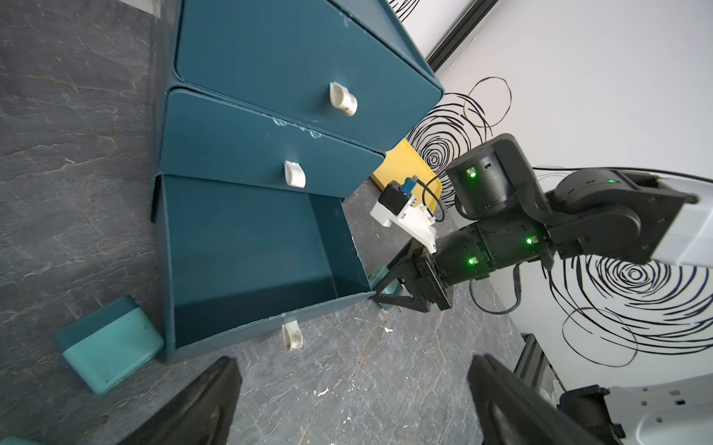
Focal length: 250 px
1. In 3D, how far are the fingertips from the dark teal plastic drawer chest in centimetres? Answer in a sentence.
Right now, the dark teal plastic drawer chest is 21.4 centimetres from the gripper tips.
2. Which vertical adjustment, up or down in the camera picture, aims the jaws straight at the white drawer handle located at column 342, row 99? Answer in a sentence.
To be aimed dead at the white drawer handle located at column 342, row 99, I should move in my camera view up.
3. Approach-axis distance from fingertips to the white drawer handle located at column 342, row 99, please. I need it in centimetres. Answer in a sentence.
The forward distance from the fingertips along the gripper's pointing direction to the white drawer handle located at column 342, row 99 is 11.7 centimetres.
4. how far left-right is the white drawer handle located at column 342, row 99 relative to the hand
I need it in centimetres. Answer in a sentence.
The side offset from the fingertips to the white drawer handle located at column 342, row 99 works out to 0.7 centimetres to the left.
